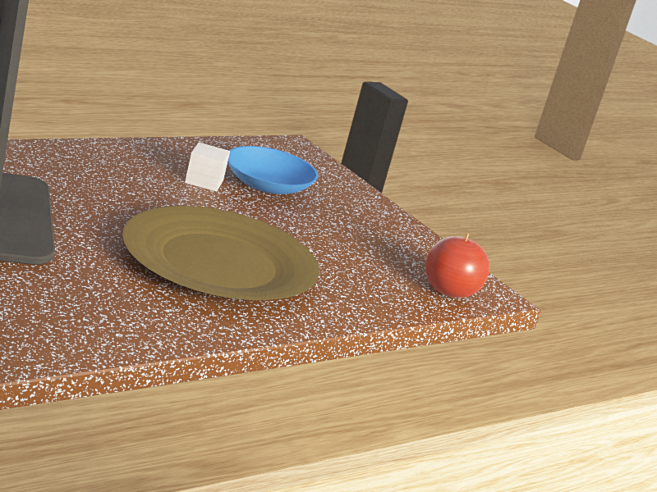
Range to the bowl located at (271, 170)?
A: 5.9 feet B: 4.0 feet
A: 5.9 feet
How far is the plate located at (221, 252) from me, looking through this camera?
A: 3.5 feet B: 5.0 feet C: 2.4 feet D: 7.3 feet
B: 5.0 feet
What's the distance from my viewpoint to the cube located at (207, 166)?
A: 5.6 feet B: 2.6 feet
A: 5.6 feet
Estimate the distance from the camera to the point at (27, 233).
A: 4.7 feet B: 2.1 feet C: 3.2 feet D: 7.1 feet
A: 4.7 feet
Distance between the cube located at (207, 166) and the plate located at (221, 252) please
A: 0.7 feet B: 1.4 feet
A: 0.7 feet
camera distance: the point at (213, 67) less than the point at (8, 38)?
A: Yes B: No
B: No
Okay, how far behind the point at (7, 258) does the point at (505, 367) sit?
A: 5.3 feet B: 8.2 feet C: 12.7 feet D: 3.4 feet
A: 5.3 feet
